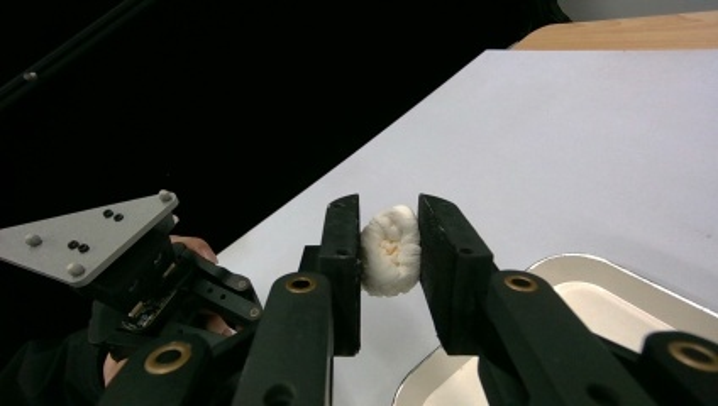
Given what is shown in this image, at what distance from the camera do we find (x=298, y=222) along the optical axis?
0.46 meters

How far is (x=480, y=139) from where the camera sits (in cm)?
38.3

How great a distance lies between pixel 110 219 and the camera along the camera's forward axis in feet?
0.60

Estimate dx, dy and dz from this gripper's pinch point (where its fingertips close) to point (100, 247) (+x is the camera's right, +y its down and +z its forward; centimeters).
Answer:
(-12.9, 1.5, 5.9)

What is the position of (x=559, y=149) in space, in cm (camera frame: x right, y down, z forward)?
(16.9, -4.4, 30.8)

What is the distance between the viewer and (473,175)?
1.131 feet

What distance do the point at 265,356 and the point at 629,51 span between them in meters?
0.45

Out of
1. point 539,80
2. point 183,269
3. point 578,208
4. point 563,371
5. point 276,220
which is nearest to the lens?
point 563,371

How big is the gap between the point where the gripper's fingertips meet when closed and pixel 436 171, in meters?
0.28

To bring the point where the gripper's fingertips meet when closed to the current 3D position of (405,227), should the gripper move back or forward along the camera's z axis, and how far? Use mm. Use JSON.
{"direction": "back", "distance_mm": 17}

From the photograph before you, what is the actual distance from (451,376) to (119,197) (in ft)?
3.55

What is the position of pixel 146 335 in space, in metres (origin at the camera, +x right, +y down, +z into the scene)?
(-0.115, 0.073, 0.199)

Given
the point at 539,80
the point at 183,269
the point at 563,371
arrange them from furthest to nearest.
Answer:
1. the point at 539,80
2. the point at 183,269
3. the point at 563,371

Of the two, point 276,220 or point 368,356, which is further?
point 276,220

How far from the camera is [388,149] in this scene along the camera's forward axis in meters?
0.47

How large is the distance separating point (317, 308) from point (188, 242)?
0.669 feet

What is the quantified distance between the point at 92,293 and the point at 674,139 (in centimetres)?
37.3

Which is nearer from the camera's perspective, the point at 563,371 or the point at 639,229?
the point at 563,371

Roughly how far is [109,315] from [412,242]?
19.7cm

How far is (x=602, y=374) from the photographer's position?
0.160 ft

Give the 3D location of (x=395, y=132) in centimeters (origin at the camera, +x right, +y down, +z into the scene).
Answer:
(5.1, -9.6, 50.4)

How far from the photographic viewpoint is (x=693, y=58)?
0.30 metres

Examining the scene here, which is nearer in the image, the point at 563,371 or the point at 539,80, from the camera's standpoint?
the point at 563,371

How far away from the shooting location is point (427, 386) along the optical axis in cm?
21.1

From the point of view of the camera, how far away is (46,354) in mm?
314

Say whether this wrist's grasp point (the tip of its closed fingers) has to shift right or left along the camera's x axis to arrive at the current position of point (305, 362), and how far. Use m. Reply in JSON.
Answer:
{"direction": "left", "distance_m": 0.016}

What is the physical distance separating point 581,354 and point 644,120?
308mm
